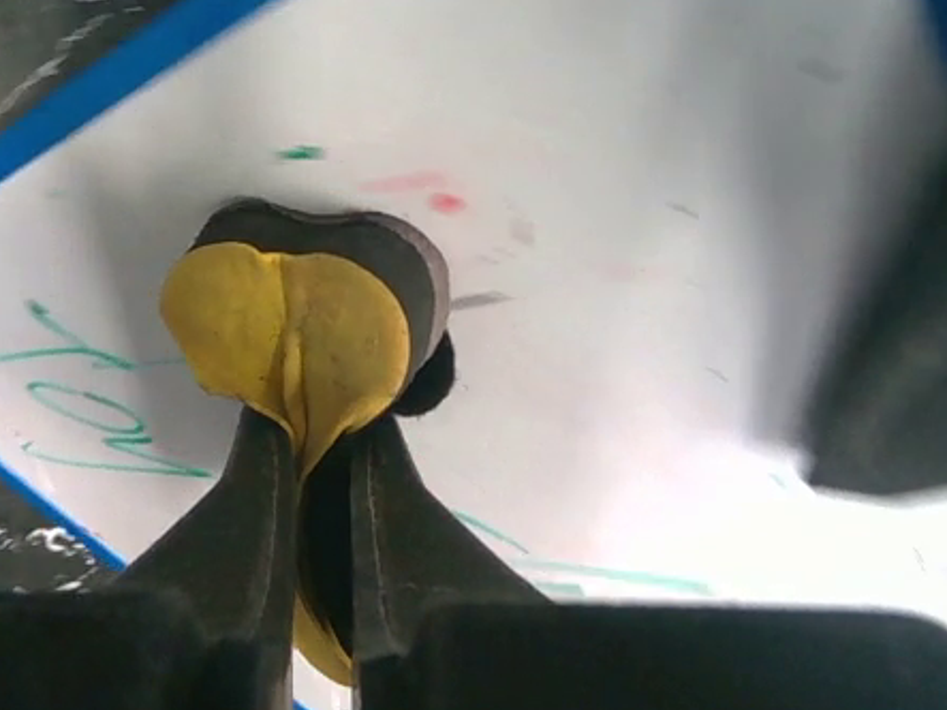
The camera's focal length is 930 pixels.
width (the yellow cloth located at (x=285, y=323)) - 3 cm.
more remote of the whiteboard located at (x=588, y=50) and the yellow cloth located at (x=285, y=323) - The yellow cloth.
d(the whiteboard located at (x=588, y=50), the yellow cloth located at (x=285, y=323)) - 5 cm.
